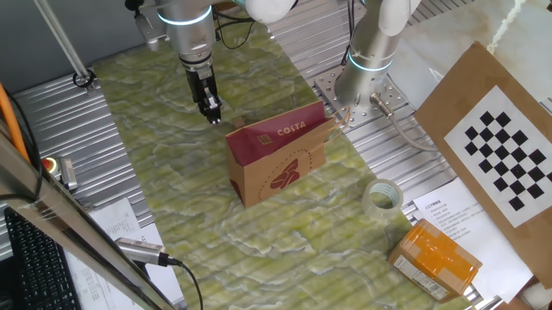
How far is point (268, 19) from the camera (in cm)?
69.0
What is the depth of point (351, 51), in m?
1.123
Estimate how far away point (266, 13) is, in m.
0.675
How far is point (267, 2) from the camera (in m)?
0.659
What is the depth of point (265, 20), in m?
0.689
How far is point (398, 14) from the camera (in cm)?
94.1
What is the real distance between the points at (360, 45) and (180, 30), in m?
0.518
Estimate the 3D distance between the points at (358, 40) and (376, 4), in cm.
14.0
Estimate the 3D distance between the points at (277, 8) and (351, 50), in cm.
49.2
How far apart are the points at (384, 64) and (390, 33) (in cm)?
11.9
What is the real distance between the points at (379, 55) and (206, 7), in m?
0.524
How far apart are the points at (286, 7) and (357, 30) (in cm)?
42.3
